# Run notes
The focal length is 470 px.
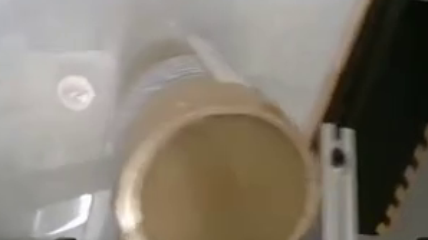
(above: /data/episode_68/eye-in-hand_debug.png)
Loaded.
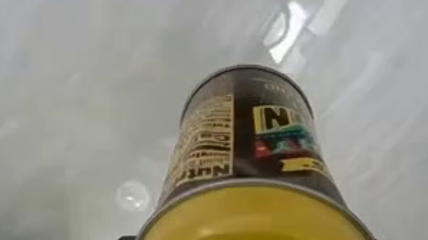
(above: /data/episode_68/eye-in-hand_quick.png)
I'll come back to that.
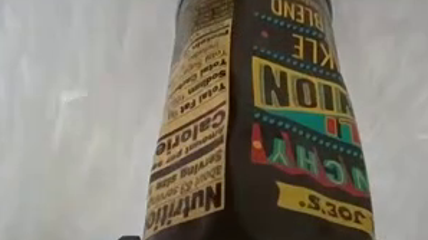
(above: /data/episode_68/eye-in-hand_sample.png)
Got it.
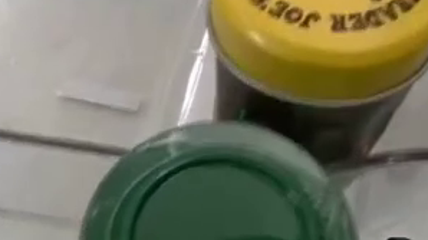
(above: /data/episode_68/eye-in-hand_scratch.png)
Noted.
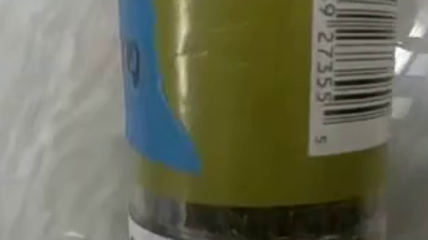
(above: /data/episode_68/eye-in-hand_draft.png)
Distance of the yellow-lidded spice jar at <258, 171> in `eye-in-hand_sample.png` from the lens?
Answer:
8.0 centimetres
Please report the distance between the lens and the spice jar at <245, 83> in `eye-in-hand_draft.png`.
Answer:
6.0 centimetres
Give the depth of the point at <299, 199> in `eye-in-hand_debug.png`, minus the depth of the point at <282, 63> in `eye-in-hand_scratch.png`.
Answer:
4.5 centimetres
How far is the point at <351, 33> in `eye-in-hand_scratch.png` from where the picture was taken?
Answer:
8.7 centimetres
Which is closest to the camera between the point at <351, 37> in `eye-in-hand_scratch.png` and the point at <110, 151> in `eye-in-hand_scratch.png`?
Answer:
The point at <351, 37> in `eye-in-hand_scratch.png`
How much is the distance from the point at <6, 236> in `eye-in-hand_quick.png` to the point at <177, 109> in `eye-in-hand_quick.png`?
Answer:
12.3 centimetres
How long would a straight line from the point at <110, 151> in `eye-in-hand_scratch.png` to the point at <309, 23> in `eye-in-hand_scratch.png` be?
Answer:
13.4 centimetres
